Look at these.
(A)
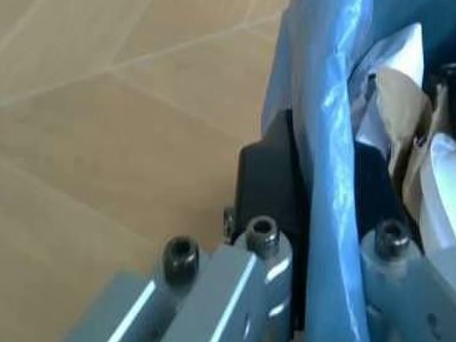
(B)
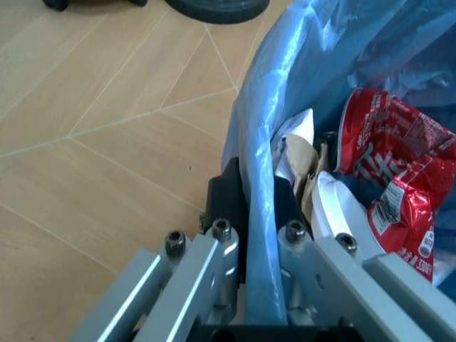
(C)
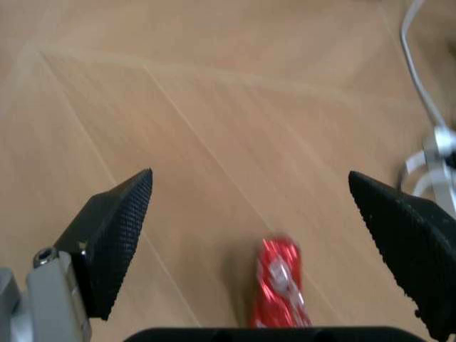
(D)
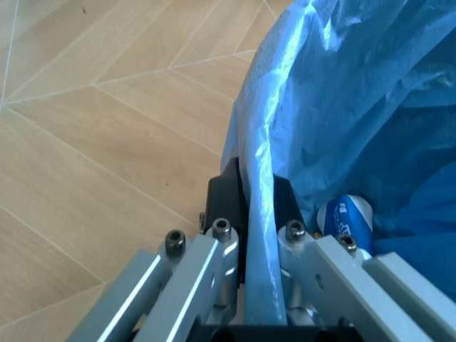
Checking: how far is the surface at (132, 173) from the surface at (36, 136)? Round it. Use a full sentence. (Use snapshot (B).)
The vector from the surface at (132, 173) to the surface at (36, 136) has a length of 22 centimetres.
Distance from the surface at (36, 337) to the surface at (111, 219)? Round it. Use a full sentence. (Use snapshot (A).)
The segment joining the surface at (111, 219) and the surface at (36, 337) has a length of 11 centimetres.
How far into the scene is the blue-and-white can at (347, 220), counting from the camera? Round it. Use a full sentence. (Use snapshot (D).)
The estimated depth of the blue-and-white can at (347, 220) from the camera is 23 centimetres.
